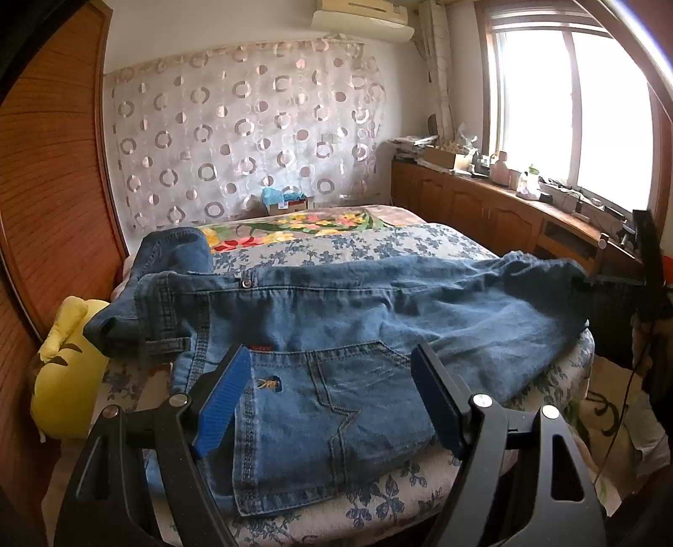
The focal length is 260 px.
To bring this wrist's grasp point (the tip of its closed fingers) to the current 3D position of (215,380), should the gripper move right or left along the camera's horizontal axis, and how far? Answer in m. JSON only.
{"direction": "left", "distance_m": 0.041}

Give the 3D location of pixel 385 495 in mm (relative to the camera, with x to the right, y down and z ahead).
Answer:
(40, 151, 134)

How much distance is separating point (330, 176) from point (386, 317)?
190.9 centimetres

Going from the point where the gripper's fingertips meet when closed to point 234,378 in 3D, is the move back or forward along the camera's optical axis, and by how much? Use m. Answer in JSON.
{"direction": "back", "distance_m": 0.037}

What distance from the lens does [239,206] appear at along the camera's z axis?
1851mm

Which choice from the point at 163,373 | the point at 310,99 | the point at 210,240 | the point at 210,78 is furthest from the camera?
the point at 310,99

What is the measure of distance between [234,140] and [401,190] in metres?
1.40

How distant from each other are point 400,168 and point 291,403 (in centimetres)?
218.2

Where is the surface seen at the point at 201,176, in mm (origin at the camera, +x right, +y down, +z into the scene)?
(-951, -783, 1626)

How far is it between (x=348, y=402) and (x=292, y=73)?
2.09 m

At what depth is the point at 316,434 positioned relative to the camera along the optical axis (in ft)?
0.53

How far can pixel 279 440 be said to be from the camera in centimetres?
15.5

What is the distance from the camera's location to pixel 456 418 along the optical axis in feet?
0.21

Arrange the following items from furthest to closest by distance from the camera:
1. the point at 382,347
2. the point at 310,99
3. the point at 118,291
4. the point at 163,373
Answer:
the point at 310,99
the point at 118,291
the point at 382,347
the point at 163,373

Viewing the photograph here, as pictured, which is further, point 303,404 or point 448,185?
point 448,185

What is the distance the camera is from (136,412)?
0.06 meters

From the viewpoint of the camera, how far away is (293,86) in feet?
4.92

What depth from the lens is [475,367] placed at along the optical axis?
0.19 meters

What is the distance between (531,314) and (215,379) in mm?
342

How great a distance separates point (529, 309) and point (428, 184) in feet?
5.65

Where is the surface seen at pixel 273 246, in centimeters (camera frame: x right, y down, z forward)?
(-10.5, -6.7, 46.9)

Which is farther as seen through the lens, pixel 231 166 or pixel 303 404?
pixel 231 166

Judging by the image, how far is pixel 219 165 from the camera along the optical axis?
1640 millimetres

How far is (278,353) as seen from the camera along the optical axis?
8.85 inches

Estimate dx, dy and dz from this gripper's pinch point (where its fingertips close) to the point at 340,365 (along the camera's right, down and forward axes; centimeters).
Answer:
(0.9, 3.7, 8.8)

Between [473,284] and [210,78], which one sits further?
[210,78]

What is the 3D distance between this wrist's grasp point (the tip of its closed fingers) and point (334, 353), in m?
0.10
